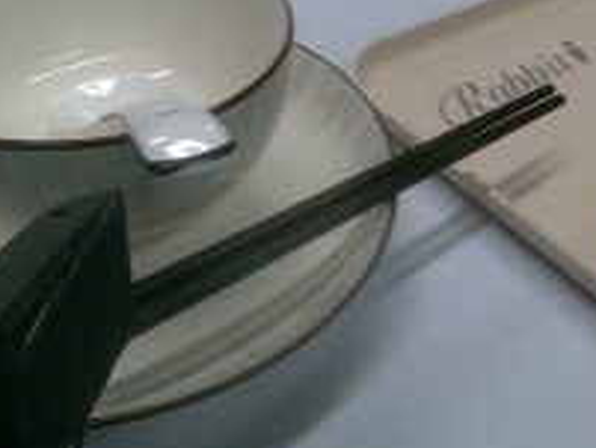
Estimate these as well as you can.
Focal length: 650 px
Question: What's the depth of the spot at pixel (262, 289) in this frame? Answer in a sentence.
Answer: The range from the camera to the spot at pixel (262, 289) is 200 mm.

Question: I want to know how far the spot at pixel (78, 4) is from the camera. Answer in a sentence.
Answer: The spot at pixel (78, 4) lies at roughly 218 mm from the camera.

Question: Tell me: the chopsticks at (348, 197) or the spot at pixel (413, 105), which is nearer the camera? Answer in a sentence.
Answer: Weighing the chopsticks at (348, 197) against the spot at pixel (413, 105) for camera distance, the nearer is the chopsticks at (348, 197).

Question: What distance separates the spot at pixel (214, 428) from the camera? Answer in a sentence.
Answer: The spot at pixel (214, 428) lies at roughly 177 mm from the camera.

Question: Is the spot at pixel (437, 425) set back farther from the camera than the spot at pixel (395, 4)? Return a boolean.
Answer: false

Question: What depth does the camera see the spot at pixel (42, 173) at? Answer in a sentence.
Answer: The estimated depth of the spot at pixel (42, 173) from the camera is 147 mm.

